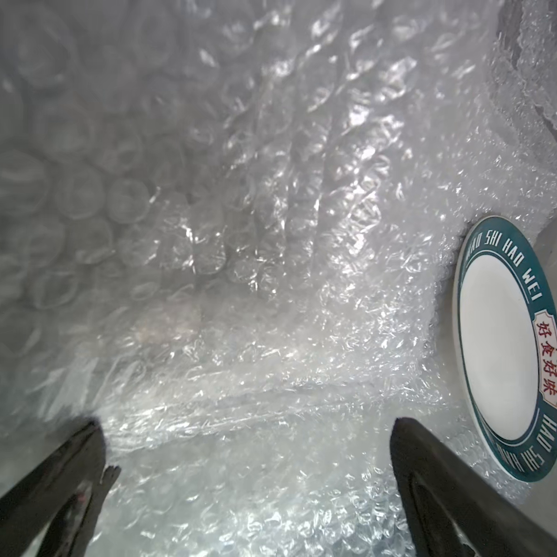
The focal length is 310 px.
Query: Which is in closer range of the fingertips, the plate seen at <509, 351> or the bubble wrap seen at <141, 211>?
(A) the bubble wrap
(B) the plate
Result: (A)
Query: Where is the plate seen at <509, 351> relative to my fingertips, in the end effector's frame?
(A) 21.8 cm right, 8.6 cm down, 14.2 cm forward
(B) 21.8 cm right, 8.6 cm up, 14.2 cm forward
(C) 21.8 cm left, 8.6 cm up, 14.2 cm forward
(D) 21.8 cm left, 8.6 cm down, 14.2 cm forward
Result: (A)
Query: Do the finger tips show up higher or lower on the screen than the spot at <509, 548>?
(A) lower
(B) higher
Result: (B)
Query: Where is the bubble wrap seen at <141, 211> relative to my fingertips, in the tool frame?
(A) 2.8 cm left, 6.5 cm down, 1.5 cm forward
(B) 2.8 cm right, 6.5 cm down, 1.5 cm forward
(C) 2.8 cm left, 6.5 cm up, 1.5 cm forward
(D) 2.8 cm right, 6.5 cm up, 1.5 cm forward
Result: (C)
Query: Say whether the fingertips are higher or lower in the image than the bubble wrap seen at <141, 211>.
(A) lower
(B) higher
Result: (A)
